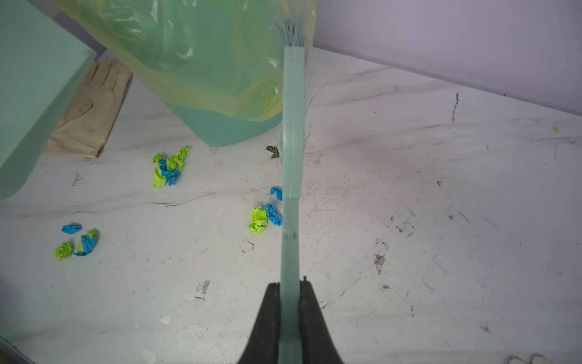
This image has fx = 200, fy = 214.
Operator: Which is the far one, the spot at pixel (110,258) or the spot at pixel (504,101)?
Robot: The spot at pixel (504,101), it's more distant.
Operator: What depth does the camera see the spot at pixel (198,69) at?
Robot: 21 centimetres from the camera.
Operator: If I'm looking through this camera, how far away is the spot at pixel (506,119)?
Robot: Looks like 39 centimetres.
Operator: I want to know how far the spot at pixel (373,21) is from the camera.
Robot: It's about 42 centimetres away.
Operator: Depth to the spot at pixel (332,233), please.
Robot: Close to 34 centimetres.
Operator: What's the distance from my viewpoint to the spot at pixel (505,323)?
Robot: 29 centimetres.
